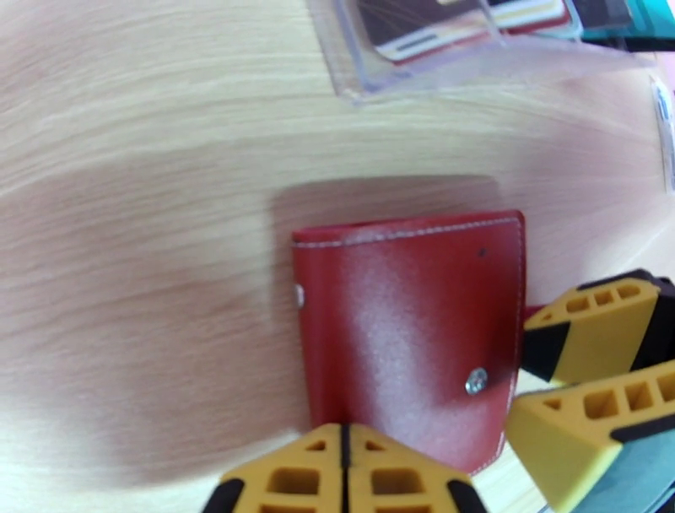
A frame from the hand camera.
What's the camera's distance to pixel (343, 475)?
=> 6.5 cm
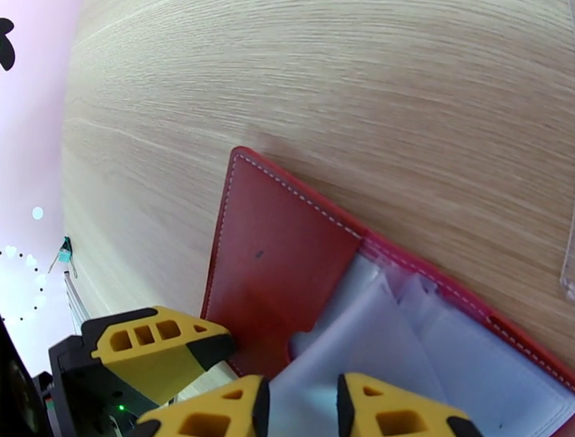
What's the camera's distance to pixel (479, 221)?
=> 7.6 cm
